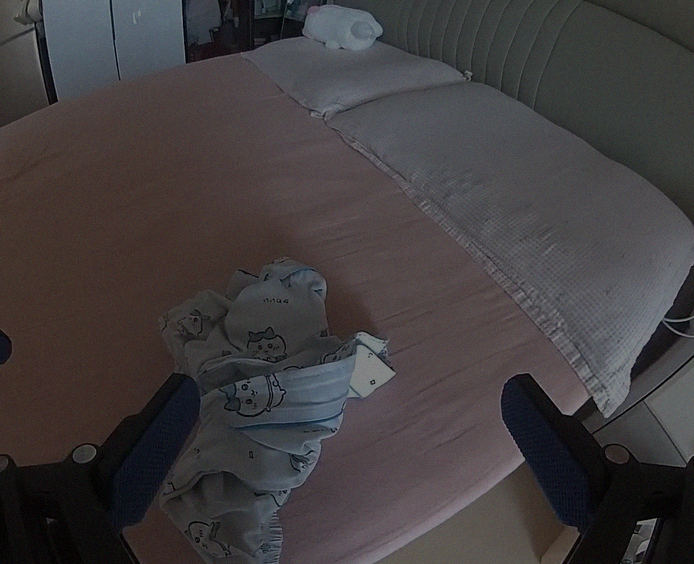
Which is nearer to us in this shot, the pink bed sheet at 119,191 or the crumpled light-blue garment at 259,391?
The crumpled light-blue garment
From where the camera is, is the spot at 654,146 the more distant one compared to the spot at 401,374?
Yes
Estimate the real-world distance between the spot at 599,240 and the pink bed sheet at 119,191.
69.7 cm
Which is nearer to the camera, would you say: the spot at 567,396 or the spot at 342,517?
The spot at 342,517
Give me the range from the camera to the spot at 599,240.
37.0 cm
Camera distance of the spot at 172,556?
19.2 cm
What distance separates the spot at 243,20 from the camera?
156.8 cm
